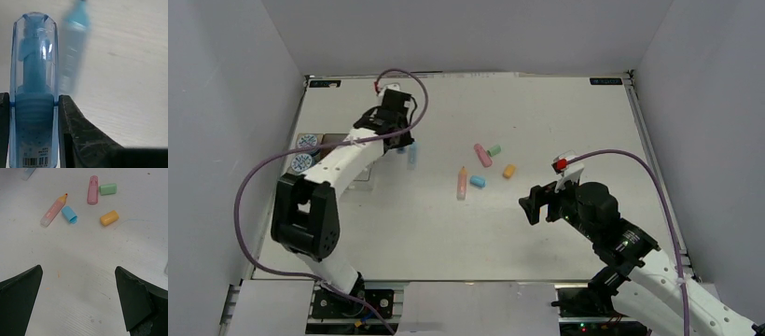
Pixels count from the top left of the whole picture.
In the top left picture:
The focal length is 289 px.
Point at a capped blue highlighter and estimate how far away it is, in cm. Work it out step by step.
Position in the image: (34, 51)
Edges: (9, 93), (58, 94)
Apparent size = √((58 - 9)² + (94 - 93)²) = 49 px
True size ≈ 2.4 cm
Distance = focal length × true size / apparent size = 289 × 2.4 / 49 = 14.2 cm
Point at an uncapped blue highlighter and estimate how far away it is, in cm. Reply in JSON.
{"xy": [73, 40], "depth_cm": 24.9}
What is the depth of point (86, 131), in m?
0.10
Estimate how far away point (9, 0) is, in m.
0.25
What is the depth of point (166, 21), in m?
0.25
